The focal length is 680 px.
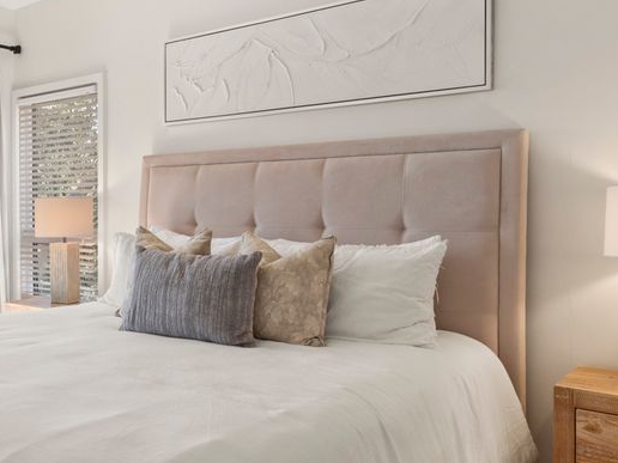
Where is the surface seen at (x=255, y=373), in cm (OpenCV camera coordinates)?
(-16, 39, 191)

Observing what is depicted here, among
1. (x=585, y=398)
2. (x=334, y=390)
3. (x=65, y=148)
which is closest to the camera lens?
(x=334, y=390)

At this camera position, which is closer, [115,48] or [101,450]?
[101,450]

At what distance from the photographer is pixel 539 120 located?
9.21 ft

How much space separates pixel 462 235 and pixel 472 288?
8.2 inches

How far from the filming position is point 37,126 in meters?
4.45

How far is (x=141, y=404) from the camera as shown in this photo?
1.55 m

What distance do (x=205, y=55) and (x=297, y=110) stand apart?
67 centimetres

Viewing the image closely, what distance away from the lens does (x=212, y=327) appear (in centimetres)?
231

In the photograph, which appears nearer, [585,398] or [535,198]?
[585,398]

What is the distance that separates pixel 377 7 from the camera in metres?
3.08

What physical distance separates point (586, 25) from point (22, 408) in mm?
2377

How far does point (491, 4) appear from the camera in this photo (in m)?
2.86

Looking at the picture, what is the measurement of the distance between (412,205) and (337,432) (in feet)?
4.87

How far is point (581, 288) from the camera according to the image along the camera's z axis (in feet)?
9.06

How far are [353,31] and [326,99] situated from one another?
12.9 inches

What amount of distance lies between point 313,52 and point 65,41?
76.0 inches

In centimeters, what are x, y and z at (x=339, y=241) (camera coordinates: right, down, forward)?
(11, 4, 299)

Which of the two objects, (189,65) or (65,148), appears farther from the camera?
(65,148)

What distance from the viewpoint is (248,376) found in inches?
74.0

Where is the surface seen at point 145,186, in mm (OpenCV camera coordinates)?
(-928, -259, 3718)

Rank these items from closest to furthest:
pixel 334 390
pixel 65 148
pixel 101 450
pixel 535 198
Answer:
pixel 101 450, pixel 334 390, pixel 535 198, pixel 65 148

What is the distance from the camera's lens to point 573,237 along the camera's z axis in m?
2.77
